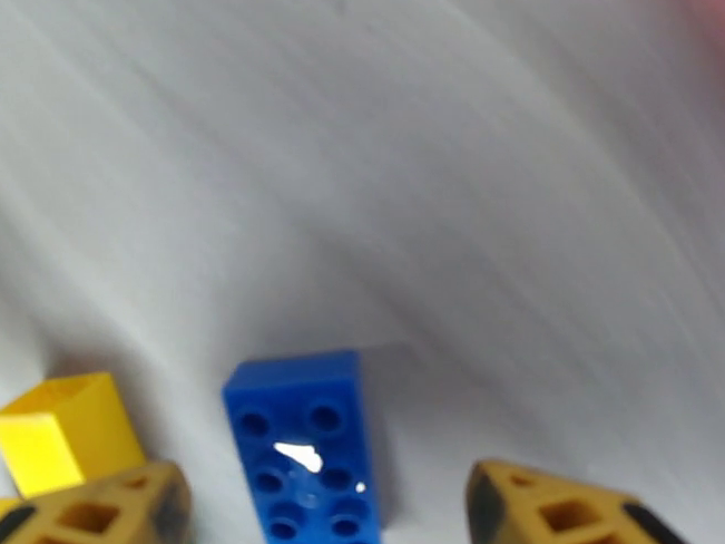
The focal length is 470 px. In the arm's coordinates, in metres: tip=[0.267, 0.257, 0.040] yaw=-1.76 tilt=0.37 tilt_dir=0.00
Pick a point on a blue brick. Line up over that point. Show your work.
Blue brick: pixel (319, 513)
Spot straight below the gripper: (345, 460)
Offset right in the picture ≈ -0.007 m
Offset up in the picture ≈ -0.018 m
Picture right, in the arm's axes = (cos(yaw), sin(yaw)) = (cos(-1.76), sin(-1.76)) = (-0.188, -0.982)
Picture up, in the arm's axes = (-sin(yaw), cos(yaw)) = (0.982, -0.188)
Move = offset right × picture right + offset up × picture up = -0.007 × (-0.188, -0.982) + (-0.018) × (0.982, -0.188) = (-0.016, 0.010) m
Goal = tip + move = (0.267, 0.257) + (-0.016, 0.010) = (0.251, 0.267) m
Length of the move = √((-0.016)² + 0.010²) = 0.019 m
Lined up before moving (within 0.02 m)? 0.019 < 0.02, so yes
